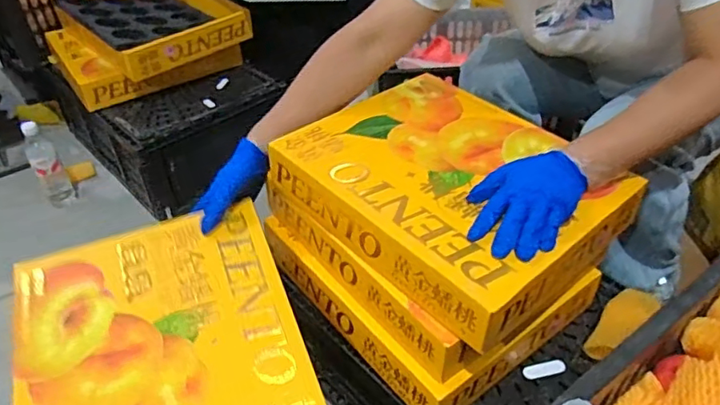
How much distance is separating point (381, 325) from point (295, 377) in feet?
0.440

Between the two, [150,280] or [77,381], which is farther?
[150,280]

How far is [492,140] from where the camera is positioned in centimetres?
80.7

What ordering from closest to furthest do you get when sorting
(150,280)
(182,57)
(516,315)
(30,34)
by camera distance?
(516,315) < (150,280) < (182,57) < (30,34)

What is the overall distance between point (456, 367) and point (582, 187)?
0.891 feet

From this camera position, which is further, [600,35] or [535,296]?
[600,35]

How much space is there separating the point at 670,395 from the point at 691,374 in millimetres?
27

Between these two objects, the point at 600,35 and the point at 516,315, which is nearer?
the point at 516,315

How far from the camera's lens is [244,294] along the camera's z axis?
727mm

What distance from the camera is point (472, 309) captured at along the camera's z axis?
1.931 feet

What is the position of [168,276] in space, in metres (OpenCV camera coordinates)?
(-0.257, 0.099, 0.750)

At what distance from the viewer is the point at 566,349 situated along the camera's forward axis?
0.808 m

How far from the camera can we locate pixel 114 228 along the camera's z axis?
1490 mm

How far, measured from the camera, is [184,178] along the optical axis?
52.44 inches

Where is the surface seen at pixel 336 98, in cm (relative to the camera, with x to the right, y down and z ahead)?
(-3.6, -16.0, 85.9)

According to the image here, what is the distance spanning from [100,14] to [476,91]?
97.3cm

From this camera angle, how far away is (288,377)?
65.2 cm

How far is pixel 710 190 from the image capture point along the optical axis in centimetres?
117.8

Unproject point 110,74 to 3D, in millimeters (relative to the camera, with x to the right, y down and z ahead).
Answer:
(-592, -302, 1326)

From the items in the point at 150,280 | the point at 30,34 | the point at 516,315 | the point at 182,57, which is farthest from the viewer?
the point at 30,34

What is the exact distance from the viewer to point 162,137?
1236 mm

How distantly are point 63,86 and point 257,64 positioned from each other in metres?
0.526

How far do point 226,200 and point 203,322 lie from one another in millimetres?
183
